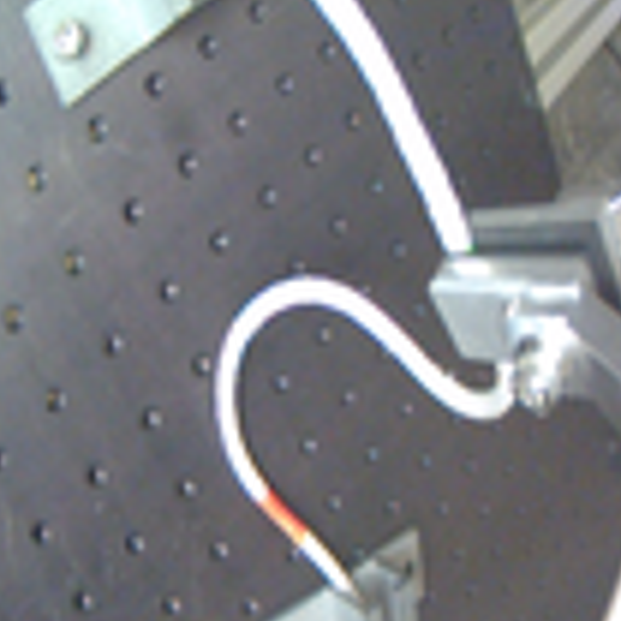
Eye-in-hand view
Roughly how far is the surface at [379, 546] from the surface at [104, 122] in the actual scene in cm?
roughly 18.4 centimetres
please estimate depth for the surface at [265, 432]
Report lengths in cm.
roughly 24.6 centimetres
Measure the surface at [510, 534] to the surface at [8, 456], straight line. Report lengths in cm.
roughly 27.0 centimetres
